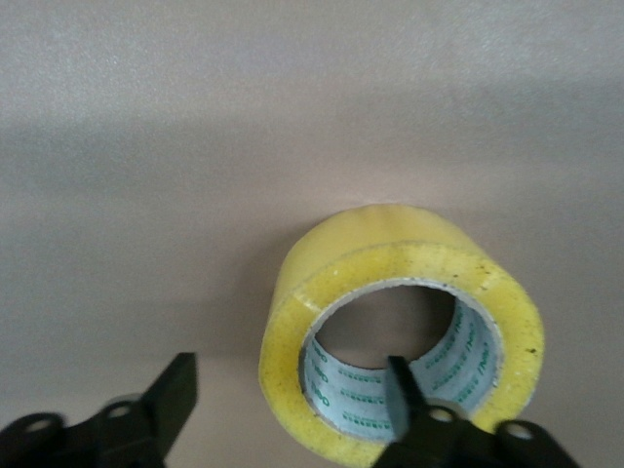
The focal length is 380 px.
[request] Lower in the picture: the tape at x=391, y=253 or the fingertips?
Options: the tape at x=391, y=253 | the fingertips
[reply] the fingertips
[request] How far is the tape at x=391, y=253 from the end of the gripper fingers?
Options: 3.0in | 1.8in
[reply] 3.0in
